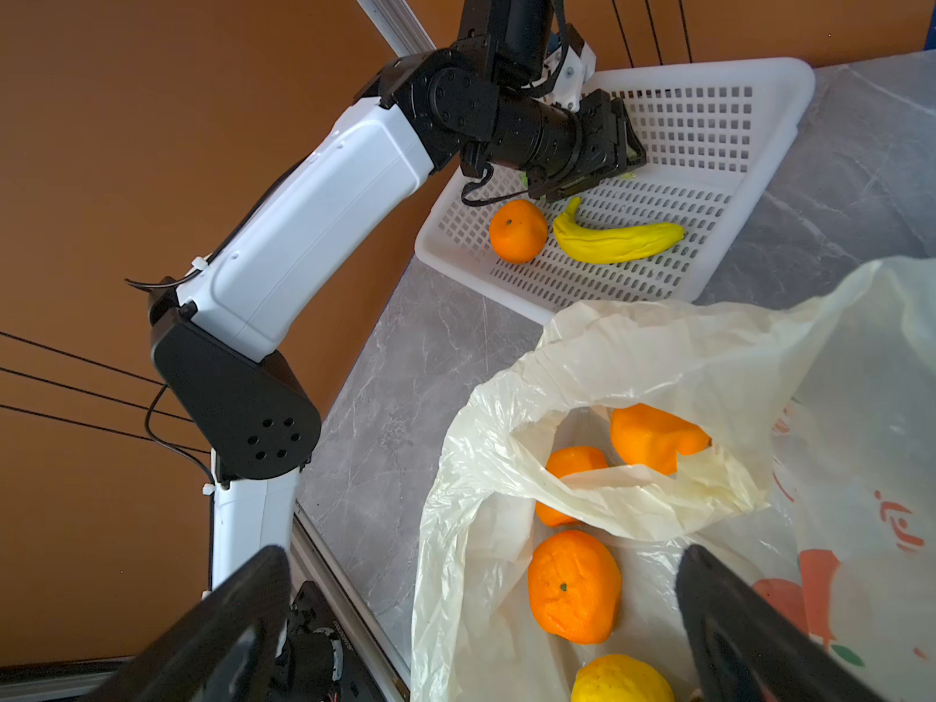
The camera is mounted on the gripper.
> How far must I push the gripper forward so the fingertips line up with the white basket at (x=784, y=109)?
286 millimeters.
> How far must I push the gripper forward so the fingertips line up with the yellow citrus at (x=623, y=678)?
77 millimeters.
> Tell me the sideways offset of the white basket at (x=784, y=109) relative to the end effector.
230 millimeters to the right.
